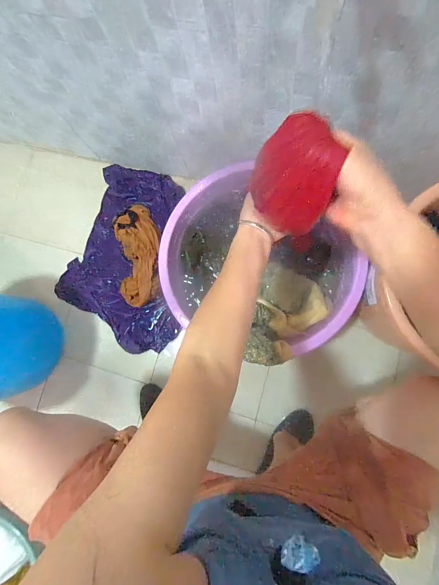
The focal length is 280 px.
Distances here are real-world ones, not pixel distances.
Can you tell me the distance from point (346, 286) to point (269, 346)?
0.642 ft

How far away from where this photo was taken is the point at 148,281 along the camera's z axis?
2.415 feet

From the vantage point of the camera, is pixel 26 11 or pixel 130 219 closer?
pixel 26 11

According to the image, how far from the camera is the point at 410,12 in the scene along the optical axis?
0.996 ft

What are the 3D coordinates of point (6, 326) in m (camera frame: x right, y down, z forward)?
(-0.449, 0.073, 0.591)

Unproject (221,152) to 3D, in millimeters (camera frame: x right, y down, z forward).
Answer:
(6, -315, 628)

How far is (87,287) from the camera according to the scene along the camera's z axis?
2.546ft

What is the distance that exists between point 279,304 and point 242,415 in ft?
0.993

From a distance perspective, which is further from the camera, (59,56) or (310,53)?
(59,56)

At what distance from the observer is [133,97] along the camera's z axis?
1.820ft

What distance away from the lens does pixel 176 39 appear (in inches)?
16.07

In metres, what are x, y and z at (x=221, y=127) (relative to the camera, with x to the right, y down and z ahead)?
(0.005, -0.331, 0.557)

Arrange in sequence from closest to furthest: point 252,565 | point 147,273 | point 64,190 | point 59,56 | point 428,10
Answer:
point 252,565, point 428,10, point 59,56, point 147,273, point 64,190

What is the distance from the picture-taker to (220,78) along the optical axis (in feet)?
1.499

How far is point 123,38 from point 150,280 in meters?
0.478

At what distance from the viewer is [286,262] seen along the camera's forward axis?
1.935 ft

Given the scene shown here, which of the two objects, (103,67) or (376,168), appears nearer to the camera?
(376,168)

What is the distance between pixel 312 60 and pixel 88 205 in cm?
82.1

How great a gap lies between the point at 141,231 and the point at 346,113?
52.1cm

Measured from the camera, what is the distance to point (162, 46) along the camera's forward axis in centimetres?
42.5

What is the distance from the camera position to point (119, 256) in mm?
784

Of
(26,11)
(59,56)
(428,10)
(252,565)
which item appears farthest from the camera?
(59,56)

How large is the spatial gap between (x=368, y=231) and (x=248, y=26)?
32.9 cm
